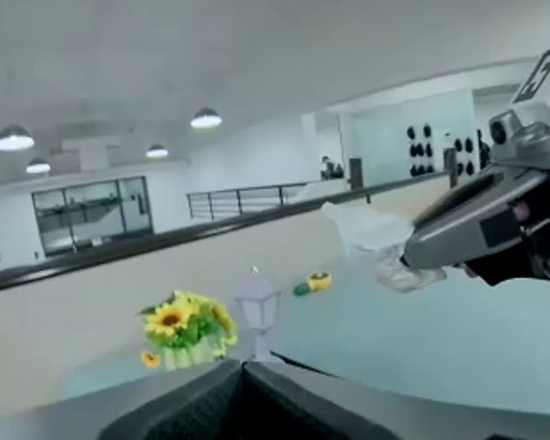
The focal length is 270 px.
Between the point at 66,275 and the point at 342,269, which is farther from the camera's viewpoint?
the point at 342,269

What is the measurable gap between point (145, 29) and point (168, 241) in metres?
3.682

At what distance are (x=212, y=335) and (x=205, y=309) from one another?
0.060 meters

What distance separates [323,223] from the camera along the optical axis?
1.150m

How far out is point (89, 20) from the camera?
2364mm

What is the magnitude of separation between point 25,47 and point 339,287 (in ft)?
14.310

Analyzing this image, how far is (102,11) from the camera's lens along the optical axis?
231.5 centimetres

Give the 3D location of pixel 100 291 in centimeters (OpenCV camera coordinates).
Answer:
(-43.0, 17.8, 56.9)

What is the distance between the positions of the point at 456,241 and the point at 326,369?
0.466m

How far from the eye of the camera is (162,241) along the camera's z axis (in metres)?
0.695

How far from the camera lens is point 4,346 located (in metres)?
0.401

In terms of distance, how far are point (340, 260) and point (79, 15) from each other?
12.331 feet

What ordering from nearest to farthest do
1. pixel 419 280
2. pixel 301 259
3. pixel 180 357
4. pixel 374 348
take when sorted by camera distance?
pixel 419 280, pixel 180 357, pixel 374 348, pixel 301 259

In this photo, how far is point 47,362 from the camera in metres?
0.471

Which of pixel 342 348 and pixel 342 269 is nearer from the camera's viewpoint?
pixel 342 348

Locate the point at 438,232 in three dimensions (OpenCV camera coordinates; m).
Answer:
(0.107, 0.007, 0.165)

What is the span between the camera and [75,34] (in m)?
2.467

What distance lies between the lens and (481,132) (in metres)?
4.184

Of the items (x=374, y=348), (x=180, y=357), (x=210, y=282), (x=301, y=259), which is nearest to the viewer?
(x=180, y=357)

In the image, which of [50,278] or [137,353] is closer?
[50,278]

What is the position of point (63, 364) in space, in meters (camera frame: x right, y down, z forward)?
(-0.522, 0.365, 0.497)

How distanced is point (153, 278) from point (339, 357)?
50.5cm

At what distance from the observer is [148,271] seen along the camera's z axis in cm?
65.4
